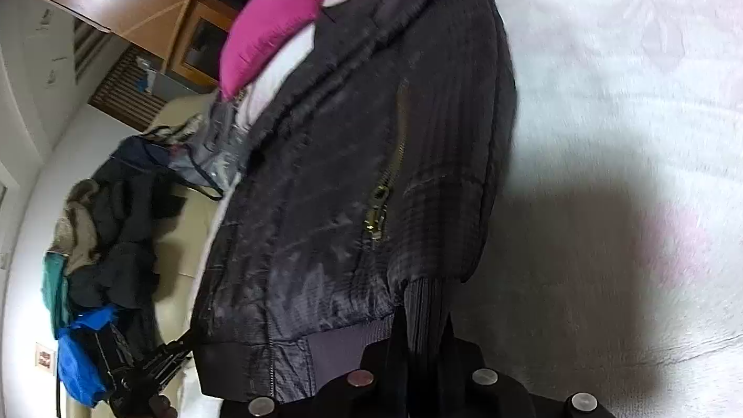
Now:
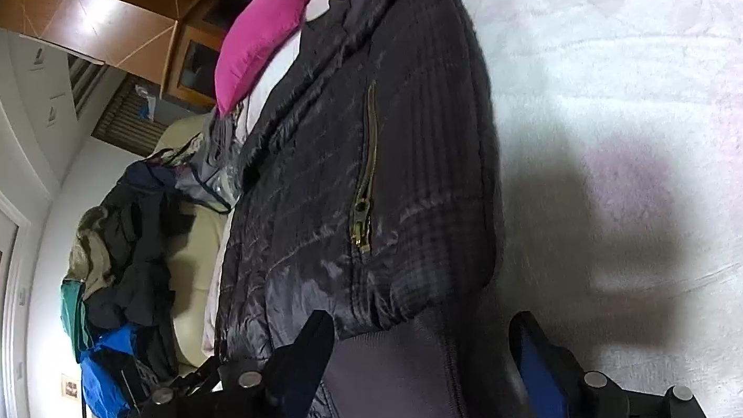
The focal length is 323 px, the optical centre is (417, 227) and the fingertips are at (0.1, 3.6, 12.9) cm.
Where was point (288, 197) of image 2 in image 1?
[304, 184]
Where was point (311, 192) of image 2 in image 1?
[331, 181]
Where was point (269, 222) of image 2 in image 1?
[279, 207]
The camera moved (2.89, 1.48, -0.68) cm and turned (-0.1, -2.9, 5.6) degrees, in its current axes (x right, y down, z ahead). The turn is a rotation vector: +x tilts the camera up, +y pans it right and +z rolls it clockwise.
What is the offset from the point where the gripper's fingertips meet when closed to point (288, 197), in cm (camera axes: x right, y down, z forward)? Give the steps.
Same point in image 1: (304, 184)
Lens distortion: too large to triangulate
Depth by eye ≈ 28.5 cm
Right of the camera ≈ -12.0 cm
Down from the camera ≈ -2.8 cm
From the fingertips = (right, down, depth) − fingertips = (-12.0, -2.8, 28.5) − (0.1, 3.6, 12.9) = (-12.1, -6.4, 15.6) cm
Between the fingers? no
